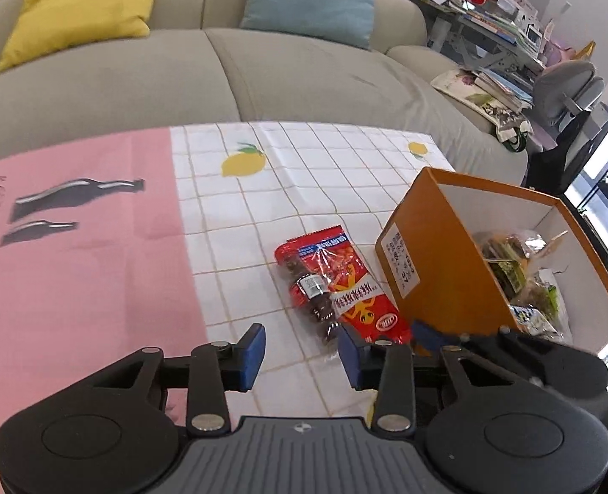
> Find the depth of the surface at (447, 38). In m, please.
1.177 metres
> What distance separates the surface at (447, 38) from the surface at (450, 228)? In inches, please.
59.1 inches
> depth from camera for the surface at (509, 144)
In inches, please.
32.4 inches
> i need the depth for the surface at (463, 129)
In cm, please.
73.6 centimetres
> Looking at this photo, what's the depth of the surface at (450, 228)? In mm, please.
228 millimetres
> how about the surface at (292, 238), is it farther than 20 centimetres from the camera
yes
